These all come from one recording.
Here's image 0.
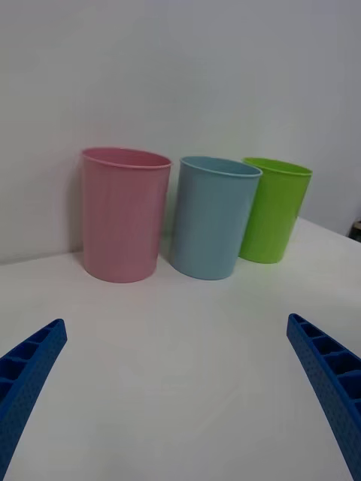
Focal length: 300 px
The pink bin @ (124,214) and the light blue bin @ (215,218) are 7 inches apart.
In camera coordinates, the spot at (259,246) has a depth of 27 inches.
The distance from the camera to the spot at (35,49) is 18 inches.
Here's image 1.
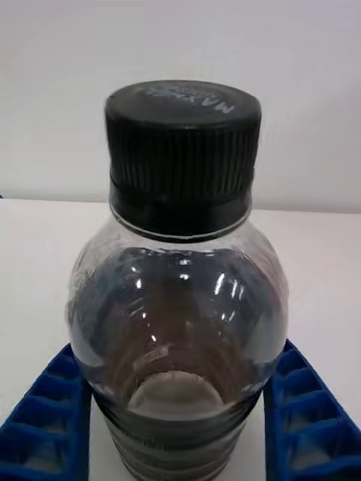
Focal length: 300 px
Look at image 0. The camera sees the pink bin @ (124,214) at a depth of 20 inches.
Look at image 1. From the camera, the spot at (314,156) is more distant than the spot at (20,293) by 2 inches.
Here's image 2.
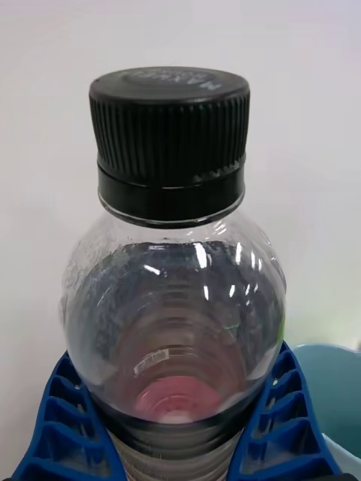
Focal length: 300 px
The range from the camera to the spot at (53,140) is 8 inches.
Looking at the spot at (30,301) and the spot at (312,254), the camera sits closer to the spot at (30,301).
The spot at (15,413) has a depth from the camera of 11 inches.
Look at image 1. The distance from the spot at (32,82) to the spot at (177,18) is 6 inches.
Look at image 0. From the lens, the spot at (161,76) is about 23 inches away.
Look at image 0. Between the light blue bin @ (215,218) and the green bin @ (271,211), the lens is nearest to the light blue bin.
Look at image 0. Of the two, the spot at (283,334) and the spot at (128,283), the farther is the spot at (128,283).
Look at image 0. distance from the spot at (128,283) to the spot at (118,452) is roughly 12 inches
